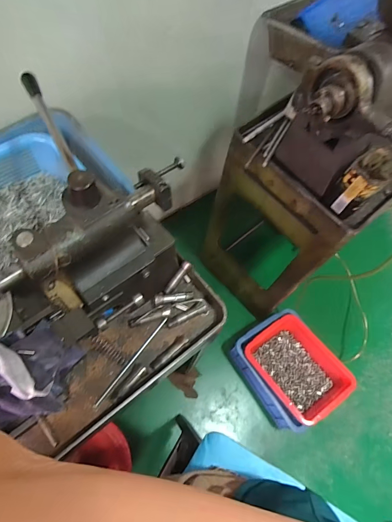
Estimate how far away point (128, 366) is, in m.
0.56
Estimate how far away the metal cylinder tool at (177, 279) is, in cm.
60.4
